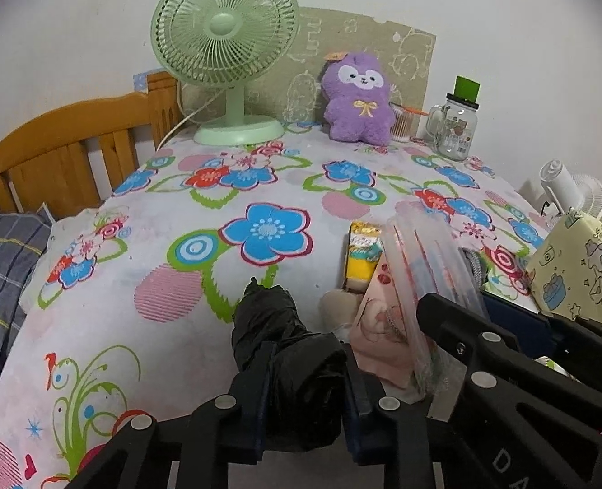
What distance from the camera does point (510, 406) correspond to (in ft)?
0.134

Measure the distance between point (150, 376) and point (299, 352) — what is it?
0.358 ft

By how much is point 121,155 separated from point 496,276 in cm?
78.2

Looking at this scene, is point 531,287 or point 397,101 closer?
point 531,287

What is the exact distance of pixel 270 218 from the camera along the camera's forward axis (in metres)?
0.273

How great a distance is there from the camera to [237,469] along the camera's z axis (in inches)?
4.03

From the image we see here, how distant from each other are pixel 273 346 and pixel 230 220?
18.2 cm

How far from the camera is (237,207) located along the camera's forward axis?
11.24 inches

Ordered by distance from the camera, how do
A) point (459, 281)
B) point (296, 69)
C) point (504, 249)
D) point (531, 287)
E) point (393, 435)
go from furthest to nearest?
1. point (296, 69)
2. point (504, 249)
3. point (531, 287)
4. point (459, 281)
5. point (393, 435)

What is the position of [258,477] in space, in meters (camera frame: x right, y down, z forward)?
(-0.022, 0.113, 0.100)

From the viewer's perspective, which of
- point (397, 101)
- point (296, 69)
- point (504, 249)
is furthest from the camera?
point (397, 101)

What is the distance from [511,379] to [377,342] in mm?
84

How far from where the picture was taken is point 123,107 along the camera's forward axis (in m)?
0.498

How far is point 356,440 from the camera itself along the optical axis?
61 mm

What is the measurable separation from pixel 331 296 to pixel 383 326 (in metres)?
0.046

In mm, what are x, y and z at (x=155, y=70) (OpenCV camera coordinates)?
(-329, -413, 482)

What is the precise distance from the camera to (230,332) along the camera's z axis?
0.169 m

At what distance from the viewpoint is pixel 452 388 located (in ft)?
0.347

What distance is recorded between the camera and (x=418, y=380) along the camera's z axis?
11.8 centimetres

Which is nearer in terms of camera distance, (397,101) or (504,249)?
(504,249)

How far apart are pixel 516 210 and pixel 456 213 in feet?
0.596

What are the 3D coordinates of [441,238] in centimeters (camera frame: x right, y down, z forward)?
(7.9, -0.5, 14.3)

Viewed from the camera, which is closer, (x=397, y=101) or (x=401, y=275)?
(x=401, y=275)
